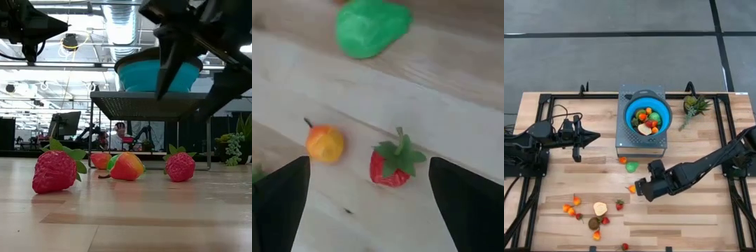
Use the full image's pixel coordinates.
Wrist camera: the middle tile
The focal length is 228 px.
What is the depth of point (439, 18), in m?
0.172
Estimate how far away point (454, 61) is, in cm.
16.8
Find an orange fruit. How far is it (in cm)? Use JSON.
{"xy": [325, 143], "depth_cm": 17.8}
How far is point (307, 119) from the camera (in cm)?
21.3
